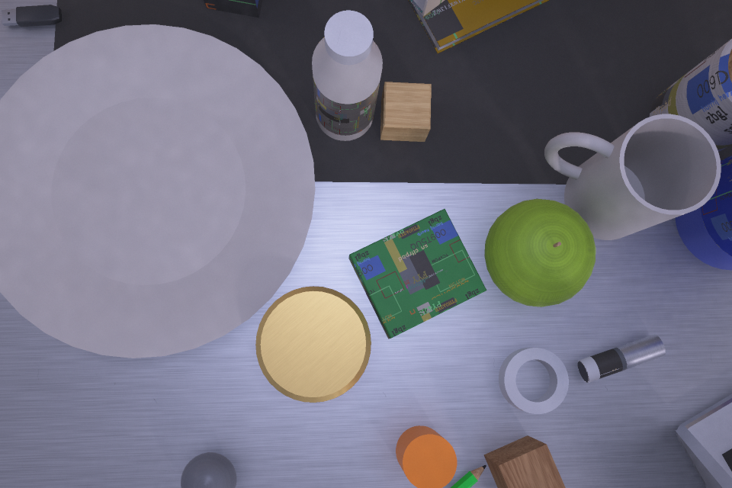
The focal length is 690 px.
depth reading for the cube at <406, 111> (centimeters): 53.5
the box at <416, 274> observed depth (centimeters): 52.8
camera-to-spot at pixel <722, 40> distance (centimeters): 59.6
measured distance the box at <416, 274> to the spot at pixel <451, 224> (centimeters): 4.7
